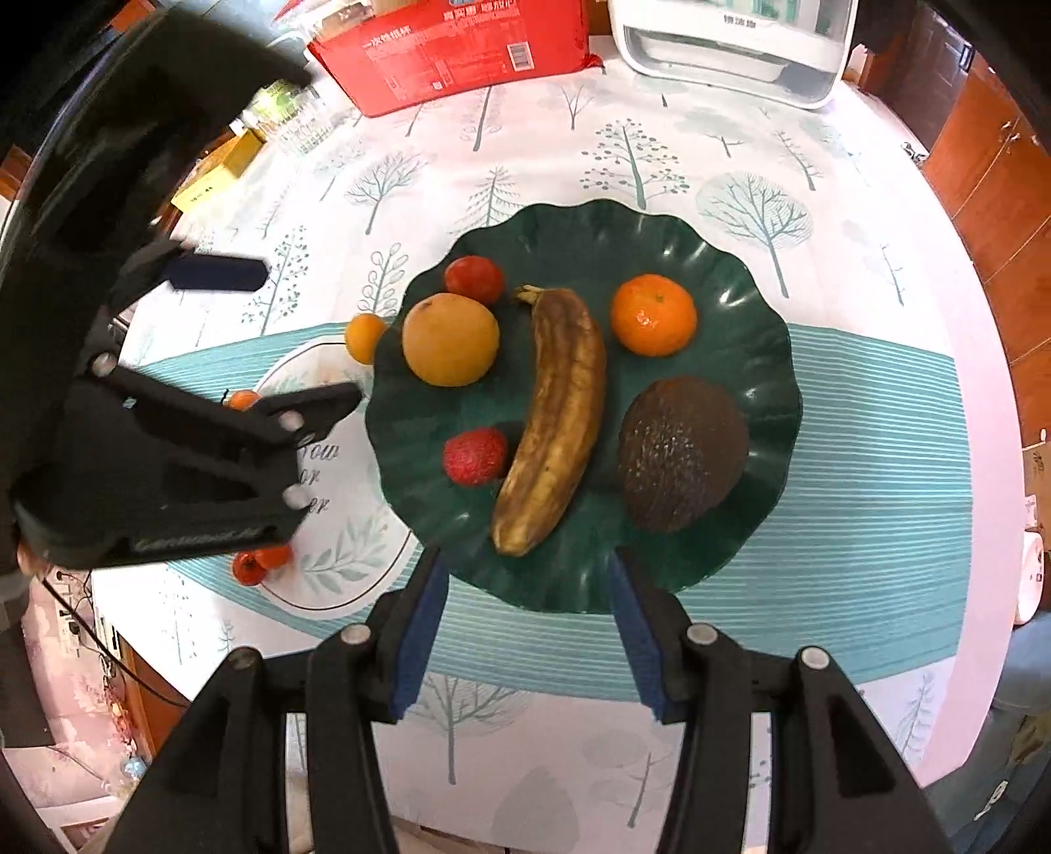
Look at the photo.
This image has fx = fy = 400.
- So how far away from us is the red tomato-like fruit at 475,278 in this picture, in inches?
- Depth: 8.6 in.
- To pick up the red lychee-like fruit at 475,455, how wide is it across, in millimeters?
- The red lychee-like fruit at 475,455: about 35 mm.
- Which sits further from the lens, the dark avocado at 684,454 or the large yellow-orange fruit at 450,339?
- The large yellow-orange fruit.
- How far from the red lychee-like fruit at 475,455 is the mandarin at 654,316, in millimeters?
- They're about 114 mm apart.
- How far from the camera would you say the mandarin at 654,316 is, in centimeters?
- Roughly 18.7 cm from the viewpoint.
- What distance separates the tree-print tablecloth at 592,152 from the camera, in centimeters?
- It's 26.4 cm away.
